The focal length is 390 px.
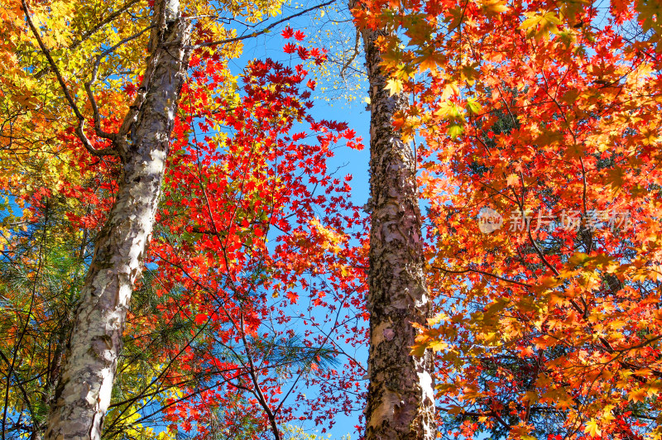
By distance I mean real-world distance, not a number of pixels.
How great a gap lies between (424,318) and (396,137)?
1.60 metres

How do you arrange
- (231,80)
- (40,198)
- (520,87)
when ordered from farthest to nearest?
(231,80), (40,198), (520,87)

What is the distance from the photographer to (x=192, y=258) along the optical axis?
263 inches

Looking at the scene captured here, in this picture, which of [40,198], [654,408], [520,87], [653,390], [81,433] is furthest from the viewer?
[40,198]

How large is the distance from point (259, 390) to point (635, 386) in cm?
440

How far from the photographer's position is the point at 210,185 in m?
6.97

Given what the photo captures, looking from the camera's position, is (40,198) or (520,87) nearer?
(520,87)

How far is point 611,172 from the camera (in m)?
3.10

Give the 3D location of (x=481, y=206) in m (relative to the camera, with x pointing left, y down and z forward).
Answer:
(-2.14, -0.19, 5.52)

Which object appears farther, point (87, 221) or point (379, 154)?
point (87, 221)

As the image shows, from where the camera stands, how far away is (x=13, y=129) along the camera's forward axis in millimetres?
6203

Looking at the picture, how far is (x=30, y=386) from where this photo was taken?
15.7 feet

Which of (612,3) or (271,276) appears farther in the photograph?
(271,276)

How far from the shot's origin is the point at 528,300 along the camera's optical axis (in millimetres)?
2615

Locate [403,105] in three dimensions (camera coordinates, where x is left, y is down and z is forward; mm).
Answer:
(-691, -1094, 3691)

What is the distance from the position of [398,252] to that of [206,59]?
185 inches

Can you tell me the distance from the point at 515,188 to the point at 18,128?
8.12 metres

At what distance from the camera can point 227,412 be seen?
5.66 metres

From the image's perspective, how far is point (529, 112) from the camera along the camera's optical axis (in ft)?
15.3

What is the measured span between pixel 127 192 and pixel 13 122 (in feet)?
16.0

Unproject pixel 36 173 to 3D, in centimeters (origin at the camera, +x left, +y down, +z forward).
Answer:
(494, -78, 649)

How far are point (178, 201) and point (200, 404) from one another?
3954mm

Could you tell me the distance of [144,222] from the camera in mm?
2918
